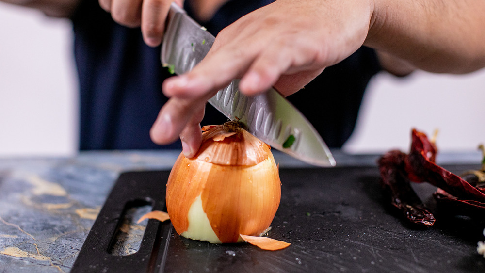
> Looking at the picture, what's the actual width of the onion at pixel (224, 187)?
roughly 87 mm
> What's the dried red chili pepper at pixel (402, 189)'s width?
I'd say 21 mm.
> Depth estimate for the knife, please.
Close to 370 mm.
